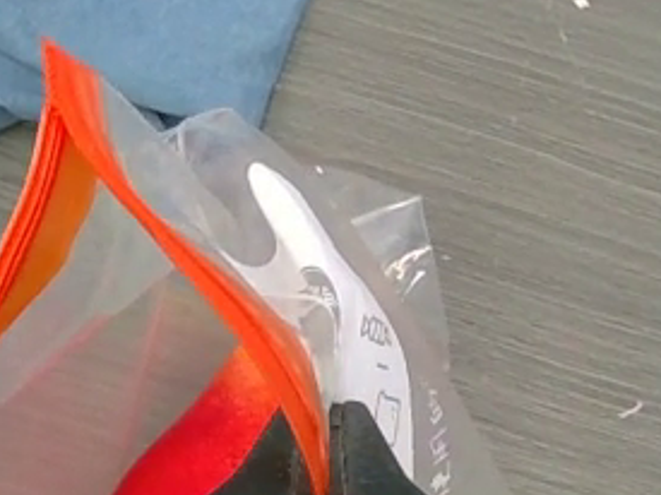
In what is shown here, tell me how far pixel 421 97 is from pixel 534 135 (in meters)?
0.056

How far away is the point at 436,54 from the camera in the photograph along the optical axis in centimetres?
45.7

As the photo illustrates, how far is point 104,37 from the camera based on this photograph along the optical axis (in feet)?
1.332

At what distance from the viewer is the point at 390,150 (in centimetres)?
43.3

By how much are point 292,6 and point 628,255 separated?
190 mm

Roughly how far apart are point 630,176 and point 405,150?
0.353ft

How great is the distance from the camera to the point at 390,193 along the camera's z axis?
418mm

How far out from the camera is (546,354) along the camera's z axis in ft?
1.317

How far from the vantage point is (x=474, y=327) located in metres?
0.402

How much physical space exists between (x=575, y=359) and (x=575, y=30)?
172 mm

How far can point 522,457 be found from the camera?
0.381 meters

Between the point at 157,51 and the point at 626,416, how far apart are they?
0.820ft

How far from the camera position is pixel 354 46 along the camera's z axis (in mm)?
454

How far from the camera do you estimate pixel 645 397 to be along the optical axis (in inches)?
15.68

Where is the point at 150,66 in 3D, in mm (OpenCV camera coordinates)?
(-74, -74, 396)

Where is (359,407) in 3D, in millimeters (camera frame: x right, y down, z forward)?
(4, 24, 139)

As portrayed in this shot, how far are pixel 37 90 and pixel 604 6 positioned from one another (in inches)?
11.00

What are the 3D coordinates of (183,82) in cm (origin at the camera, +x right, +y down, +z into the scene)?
(-6.0, -6.7, 39.3)
